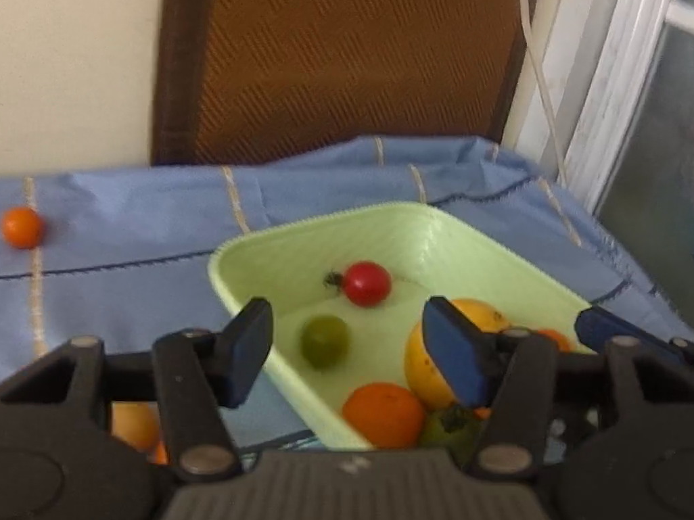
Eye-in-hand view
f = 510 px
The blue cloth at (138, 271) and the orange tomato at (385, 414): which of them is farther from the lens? The blue cloth.
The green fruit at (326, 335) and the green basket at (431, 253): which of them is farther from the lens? The green basket.
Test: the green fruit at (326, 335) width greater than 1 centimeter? Yes.
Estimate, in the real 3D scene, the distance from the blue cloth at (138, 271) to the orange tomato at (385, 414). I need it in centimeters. Roughly 19.4 centimeters.
